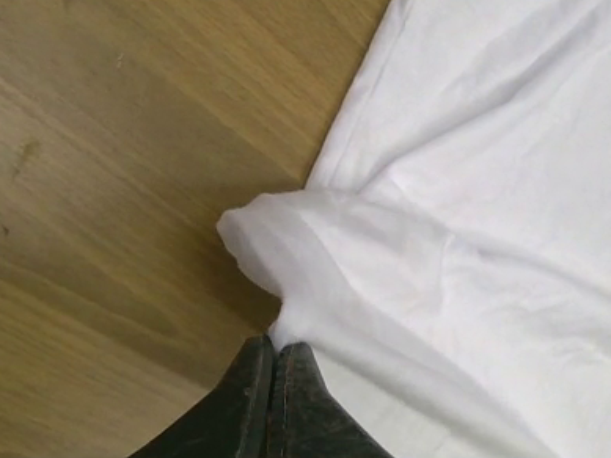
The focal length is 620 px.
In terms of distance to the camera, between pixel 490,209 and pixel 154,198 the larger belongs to pixel 490,209.
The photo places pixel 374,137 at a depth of 11.0 inches.
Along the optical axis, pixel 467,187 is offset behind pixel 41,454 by 3.3 inches.
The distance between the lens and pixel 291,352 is 5.1 inches.
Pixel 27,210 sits 8.5 inches from the camera.
